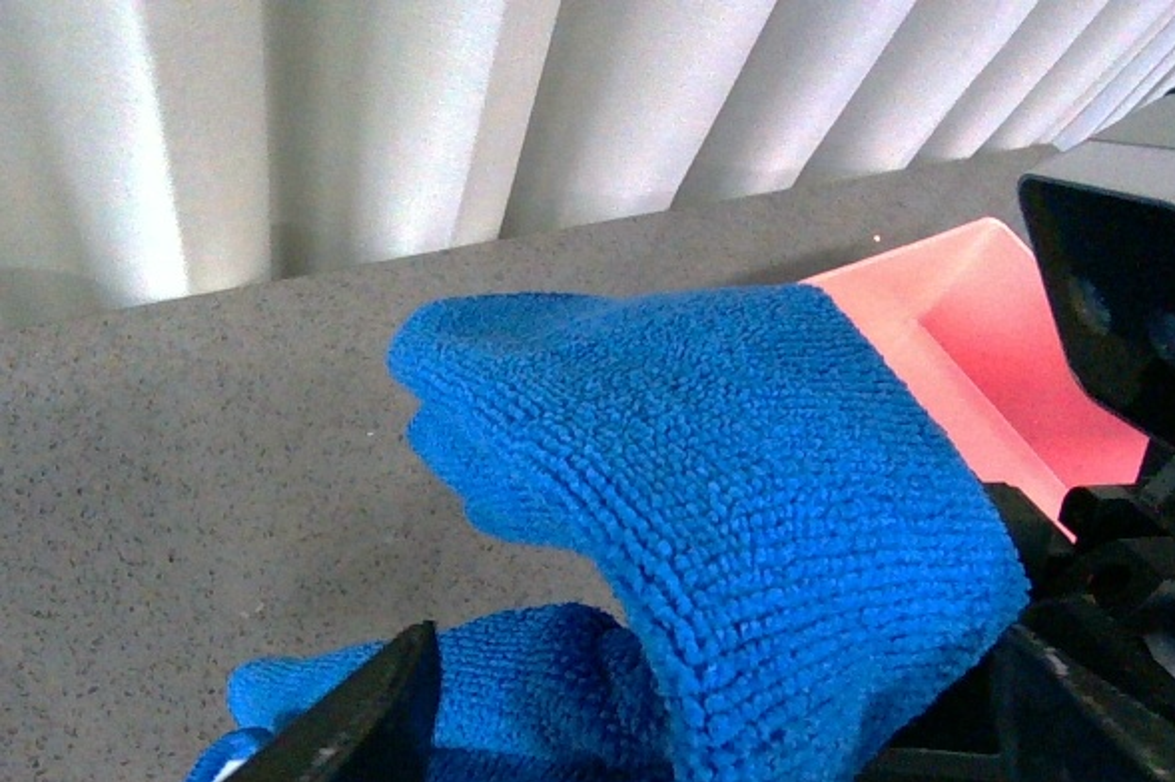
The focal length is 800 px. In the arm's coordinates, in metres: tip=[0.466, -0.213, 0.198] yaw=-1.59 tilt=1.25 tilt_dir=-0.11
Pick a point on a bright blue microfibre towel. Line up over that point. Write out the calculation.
Bright blue microfibre towel: pixel (808, 563)
Going straight down, the gripper lands at: (707, 658)
Error right in the picture ≈ 0.004 m
Error up in the picture ≈ 0.001 m
Picture right, in the arm's axes = (cos(yaw), sin(yaw)) = (cos(-1.59), sin(-1.59)) = (-0.019, -1.000)
Picture up, in the arm's axes = (-sin(yaw), cos(yaw)) = (1.000, -0.019)
Move = error right · picture right + error up · picture up = 0.004 · (-0.019, -1.000) + 0.001 · (1.000, -0.019) = (0.001, -0.004) m
Target = tip + move = (0.466, -0.213) + (0.001, -0.004) = (0.467, -0.217) m
Distance to move = √(0.001² + (-0.004)²) = 0.004 m
Already lined up (within 0.02 m)? 0.004 < 0.02, so yes
